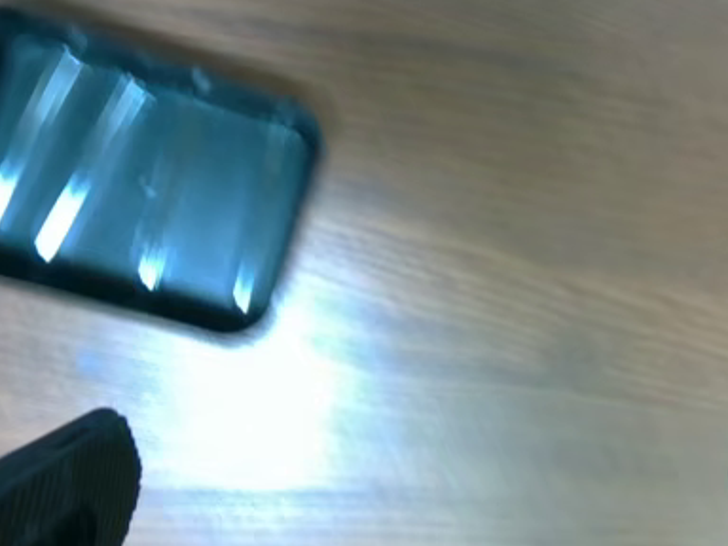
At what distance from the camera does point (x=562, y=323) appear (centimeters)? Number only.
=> 39.4
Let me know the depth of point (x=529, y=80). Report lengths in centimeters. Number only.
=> 37.7
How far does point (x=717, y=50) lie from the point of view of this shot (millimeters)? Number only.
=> 385
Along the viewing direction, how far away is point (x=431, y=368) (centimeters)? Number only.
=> 39.0
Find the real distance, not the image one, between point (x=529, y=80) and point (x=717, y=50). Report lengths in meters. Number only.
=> 0.134
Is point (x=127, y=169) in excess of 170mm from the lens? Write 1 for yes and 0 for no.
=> 1
